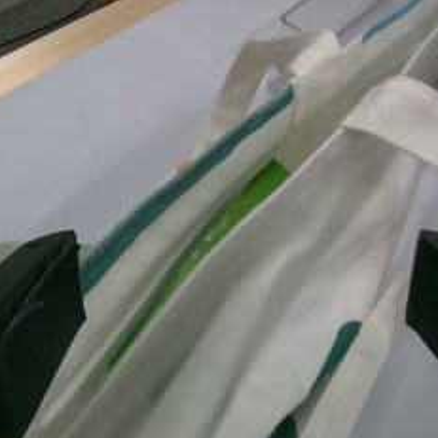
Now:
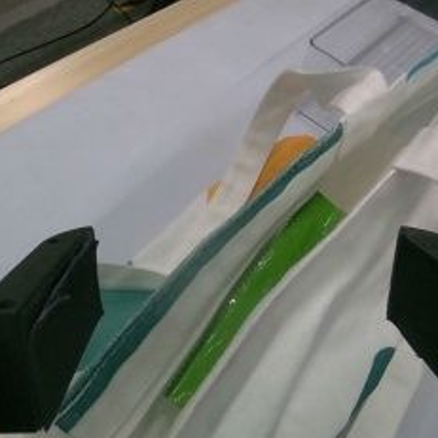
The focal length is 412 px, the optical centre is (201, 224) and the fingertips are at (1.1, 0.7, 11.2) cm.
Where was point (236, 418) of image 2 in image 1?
[181, 387]
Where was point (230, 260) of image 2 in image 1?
[174, 225]
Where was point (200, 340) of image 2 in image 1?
[144, 309]
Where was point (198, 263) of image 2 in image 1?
[137, 226]
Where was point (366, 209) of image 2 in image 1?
[315, 171]
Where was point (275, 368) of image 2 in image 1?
[224, 336]
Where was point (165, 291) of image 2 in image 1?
[100, 254]
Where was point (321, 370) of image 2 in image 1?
[281, 343]
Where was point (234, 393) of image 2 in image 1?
[178, 361]
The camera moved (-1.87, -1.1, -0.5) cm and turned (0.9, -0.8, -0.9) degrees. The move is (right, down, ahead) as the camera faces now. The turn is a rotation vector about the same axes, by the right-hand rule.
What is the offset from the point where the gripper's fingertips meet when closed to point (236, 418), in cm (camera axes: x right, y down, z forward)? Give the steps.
Same point in image 1: (181, 387)
Lens distortion: small
Without the rotation = (181, 387) rotated by (-0.9, 0.8, 0.9) degrees = (184, 394)
Disparity in x = 184 - 236 = -52 px
Pixels from centre = 184 - 201 = -17 px
Depth = (focal length * move right - pixels from centre * move ahead) / disparity = (412 * (-1.87) - (-17) * (-0.5)) / (-52) = (-770.44 - 8.5) / (-52) = -778.94 / (-52) = 15.0 cm
Right of the camera = (x - centre x) * depth / focal length = (236 - 201) * 15.0 / 412 = 1.3 cm
Down from the camera = (y - centre y) * depth / focal length = (418 - 224) * 15.0 / 412 = 7.1 cm
From the fingertips = (right, down, depth) - fingertips = (1.3, 7.1, 15.0) - (1.1, 0.7, 11.2) = (0.2, 6.4, 3.8) cm
If I closed now, would that point be between the fingertips? no
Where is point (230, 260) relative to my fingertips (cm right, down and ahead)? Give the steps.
Same point in image 1: (174, 225)
Lens distortion: small
Without the rotation = (174, 225) rotated by (-0.9, 0.8, 0.9) degrees = (180, 231)
Disparity in x = 180 - 230 = -50 px
Pixels from centre = 180 - 201 = -21 px
Depth = (focal length * move right - pixels from centre * move ahead) / disparity = (412 * (-1.87) - (-21) * (-0.5)) / (-50) = (-770.44 - 10.5) / (-50) = -780.94 / (-50) = 15.6 cm
Right of the camera = (x - centre x) * depth / focal length = (230 - 201) * 15.6 / 412 = 1.1 cm
Down from the camera = (y - centre y) * depth / focal length = (260 - 224) * 15.6 / 412 = 1.4 cm
From the fingertips = (right, down, depth) - fingertips = (1.1, 1.4, 15.6) - (1.1, 0.7, 11.2) = (0.0, 0.7, 4.4) cm
If I closed now, would that point be between the fingertips? no
